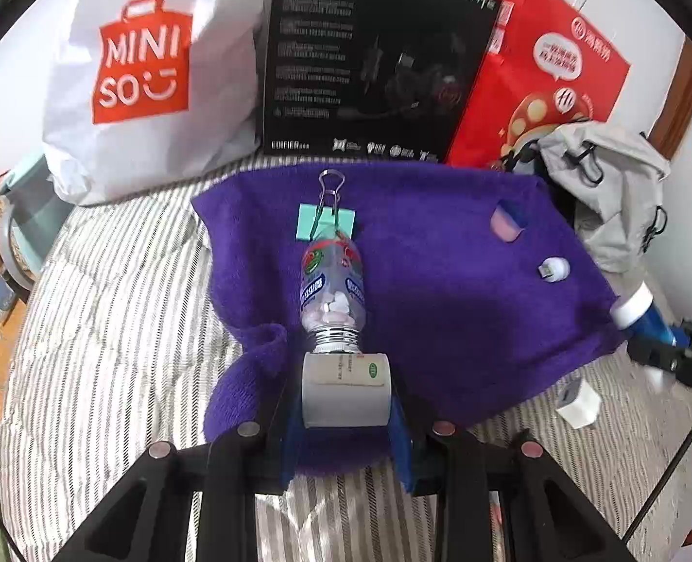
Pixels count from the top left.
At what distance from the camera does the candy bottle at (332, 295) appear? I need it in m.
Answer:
Around 0.158 metres
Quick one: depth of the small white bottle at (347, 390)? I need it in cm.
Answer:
Around 9.3 centimetres
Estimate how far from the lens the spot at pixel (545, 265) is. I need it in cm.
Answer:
Around 23.5 centimetres
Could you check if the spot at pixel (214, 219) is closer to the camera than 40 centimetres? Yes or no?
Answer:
Yes
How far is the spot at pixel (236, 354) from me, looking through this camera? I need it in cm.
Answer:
Around 16.8 centimetres
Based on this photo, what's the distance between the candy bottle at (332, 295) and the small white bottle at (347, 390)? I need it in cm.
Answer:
Around 7.1 centimetres
